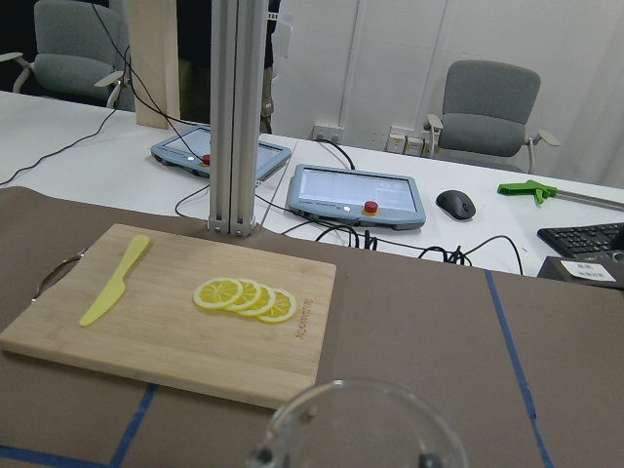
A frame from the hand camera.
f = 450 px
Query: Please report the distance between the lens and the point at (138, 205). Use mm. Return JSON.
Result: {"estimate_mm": 938}
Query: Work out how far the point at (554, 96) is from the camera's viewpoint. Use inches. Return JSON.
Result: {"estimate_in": 94.5}
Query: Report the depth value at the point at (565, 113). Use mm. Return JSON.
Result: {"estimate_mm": 2436}
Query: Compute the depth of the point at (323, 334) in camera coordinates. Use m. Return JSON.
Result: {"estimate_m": 0.522}
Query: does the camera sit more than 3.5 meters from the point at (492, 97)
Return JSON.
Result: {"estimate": false}
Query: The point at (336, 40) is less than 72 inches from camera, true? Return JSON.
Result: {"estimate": false}
